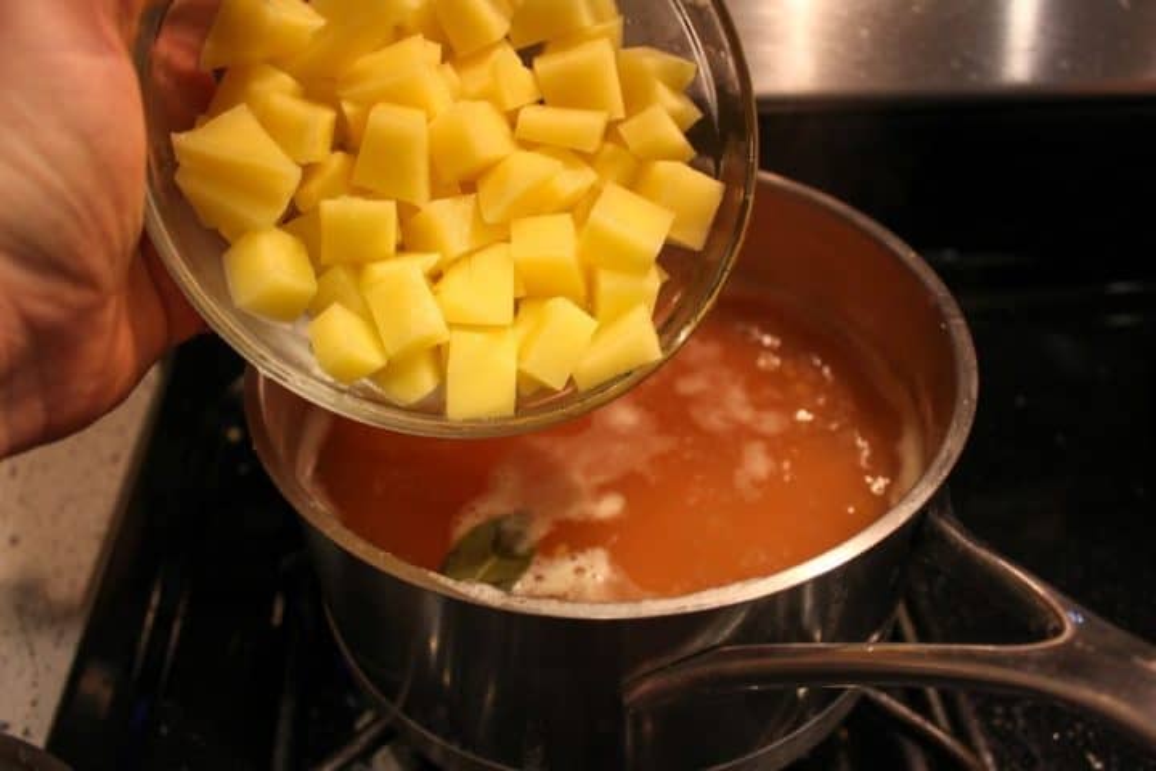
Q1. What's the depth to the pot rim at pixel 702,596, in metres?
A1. Approximately 0.508 metres.

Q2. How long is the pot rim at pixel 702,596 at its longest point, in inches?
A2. Approximately 7.1 inches.

